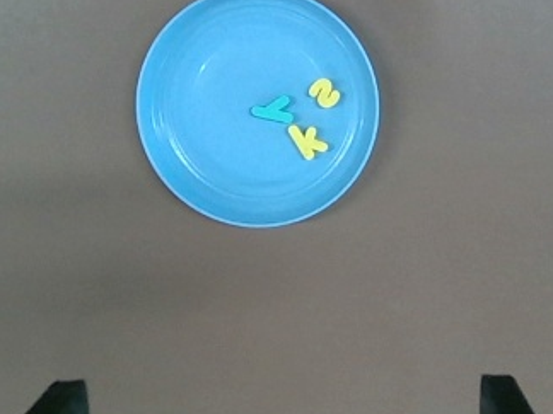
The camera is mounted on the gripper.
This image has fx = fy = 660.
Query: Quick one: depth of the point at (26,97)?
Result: The camera is 57.3 centimetres from the point at (26,97).
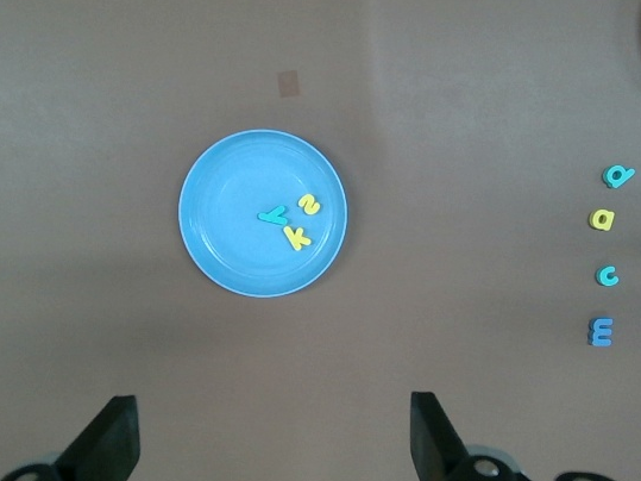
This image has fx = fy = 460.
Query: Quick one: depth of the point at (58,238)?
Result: The camera is 55.8 centimetres from the point at (58,238).
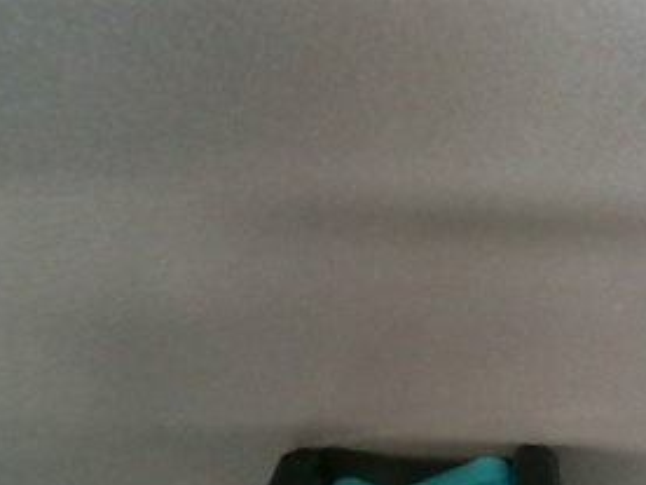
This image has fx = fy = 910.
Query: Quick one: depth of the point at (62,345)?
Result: The camera is 16.3 centimetres from the point at (62,345).
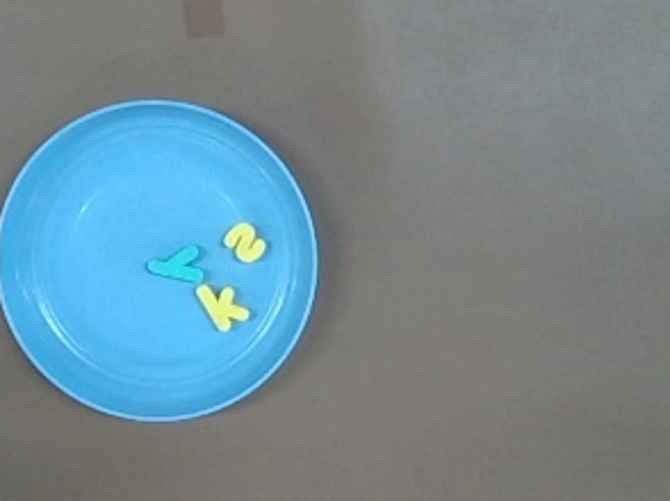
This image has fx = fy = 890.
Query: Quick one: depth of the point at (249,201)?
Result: The camera is 55.6 centimetres from the point at (249,201).
